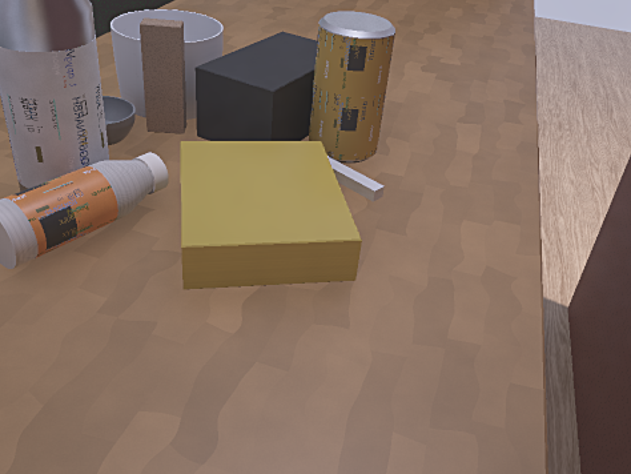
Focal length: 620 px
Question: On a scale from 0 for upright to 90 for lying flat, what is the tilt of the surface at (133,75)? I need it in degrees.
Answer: 3

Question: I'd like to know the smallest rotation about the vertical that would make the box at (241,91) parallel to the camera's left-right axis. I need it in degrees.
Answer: 60

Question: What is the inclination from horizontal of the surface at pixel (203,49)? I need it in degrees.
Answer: 89

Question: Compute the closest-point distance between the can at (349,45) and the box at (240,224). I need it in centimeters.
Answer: 3.0

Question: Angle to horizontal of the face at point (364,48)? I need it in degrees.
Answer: 90

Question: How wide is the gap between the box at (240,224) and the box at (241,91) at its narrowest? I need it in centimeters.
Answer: 2.6

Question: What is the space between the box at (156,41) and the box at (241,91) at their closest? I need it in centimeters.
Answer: 1.3

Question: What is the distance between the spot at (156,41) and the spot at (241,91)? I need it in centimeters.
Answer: 8.6

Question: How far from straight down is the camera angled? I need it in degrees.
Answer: 55

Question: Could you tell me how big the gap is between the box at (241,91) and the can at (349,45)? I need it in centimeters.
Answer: 0.6

